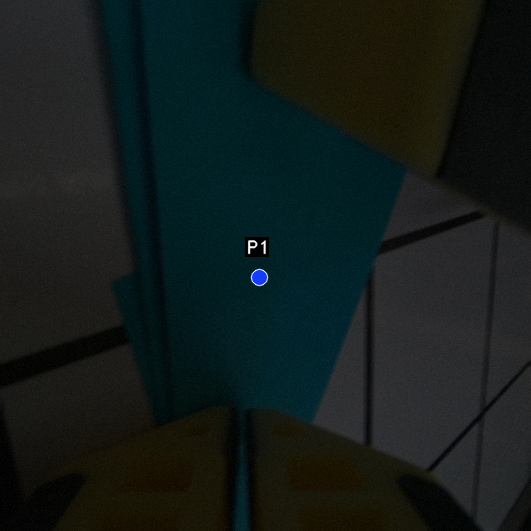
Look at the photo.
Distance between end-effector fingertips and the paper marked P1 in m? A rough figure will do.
0.03 m
